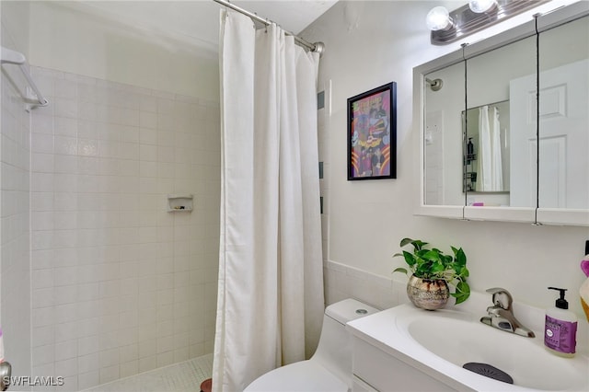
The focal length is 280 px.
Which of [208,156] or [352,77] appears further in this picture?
[208,156]

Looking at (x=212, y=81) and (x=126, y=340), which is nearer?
(x=126, y=340)

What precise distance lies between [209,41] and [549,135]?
223 centimetres

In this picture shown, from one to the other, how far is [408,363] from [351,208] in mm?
934

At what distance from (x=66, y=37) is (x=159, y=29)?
57 cm

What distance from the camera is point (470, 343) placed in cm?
94

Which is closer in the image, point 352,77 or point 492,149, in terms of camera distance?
point 492,149

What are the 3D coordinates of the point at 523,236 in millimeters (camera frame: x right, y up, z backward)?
(782, -137, -946)

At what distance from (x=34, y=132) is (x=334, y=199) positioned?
183 centimetres

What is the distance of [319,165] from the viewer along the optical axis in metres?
1.85

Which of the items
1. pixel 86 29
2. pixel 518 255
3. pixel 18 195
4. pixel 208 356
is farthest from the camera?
pixel 208 356

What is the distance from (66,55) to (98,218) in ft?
3.39

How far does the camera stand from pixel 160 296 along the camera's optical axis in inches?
79.7

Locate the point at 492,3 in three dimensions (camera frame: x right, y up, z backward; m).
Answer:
(0.69, 0.67, -0.96)

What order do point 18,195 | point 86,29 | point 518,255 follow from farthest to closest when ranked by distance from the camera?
1. point 86,29
2. point 18,195
3. point 518,255

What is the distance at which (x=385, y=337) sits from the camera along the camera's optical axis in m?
0.88

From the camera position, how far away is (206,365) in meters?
2.08

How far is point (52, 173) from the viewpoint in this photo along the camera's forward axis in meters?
1.68

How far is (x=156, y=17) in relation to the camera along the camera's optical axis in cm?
188

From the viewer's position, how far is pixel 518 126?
2.96ft

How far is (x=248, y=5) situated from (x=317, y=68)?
57 cm

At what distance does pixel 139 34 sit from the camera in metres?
1.94

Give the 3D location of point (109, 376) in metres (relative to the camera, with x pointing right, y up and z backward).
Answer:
(-1.23, -1.21, -1.85)
